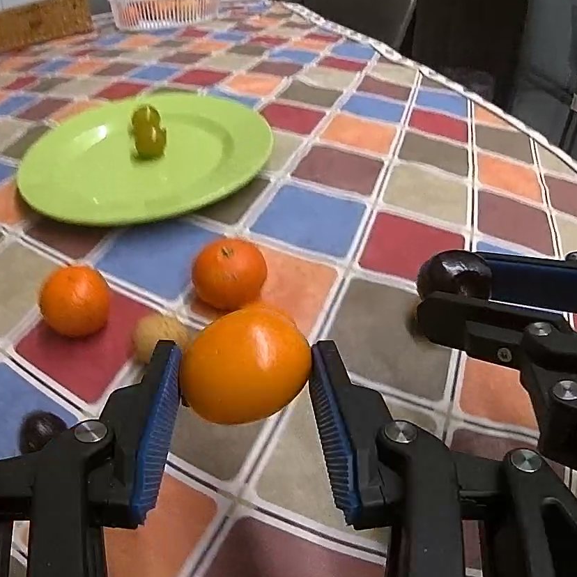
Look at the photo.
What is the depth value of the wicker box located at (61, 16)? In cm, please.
79.9 centimetres
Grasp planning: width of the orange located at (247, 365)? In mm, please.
35 millimetres
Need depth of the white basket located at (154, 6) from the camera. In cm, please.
77.4 centimetres
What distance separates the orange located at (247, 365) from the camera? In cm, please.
10.4 centimetres
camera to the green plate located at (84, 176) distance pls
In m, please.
0.336 metres
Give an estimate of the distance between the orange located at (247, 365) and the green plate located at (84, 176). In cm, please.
28.1 centimetres
